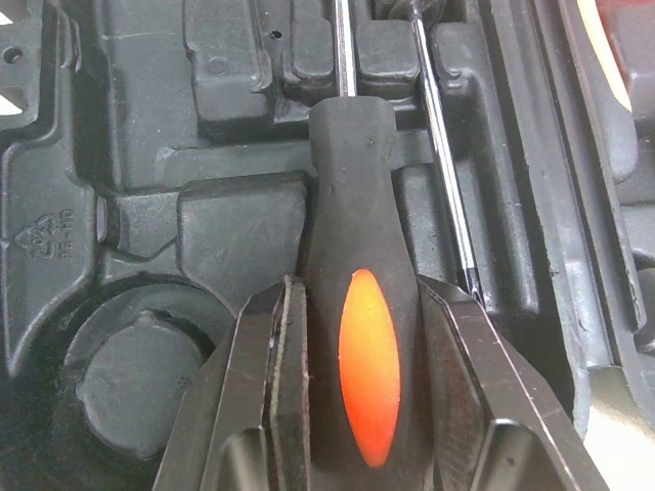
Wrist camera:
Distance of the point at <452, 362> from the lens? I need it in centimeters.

7.0 cm

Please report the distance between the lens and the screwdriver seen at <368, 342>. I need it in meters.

0.074 m

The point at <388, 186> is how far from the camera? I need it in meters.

0.089 m

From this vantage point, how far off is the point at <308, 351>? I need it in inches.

3.2 in

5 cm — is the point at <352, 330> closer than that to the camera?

No

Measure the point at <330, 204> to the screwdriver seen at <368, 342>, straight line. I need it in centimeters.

3.1 cm

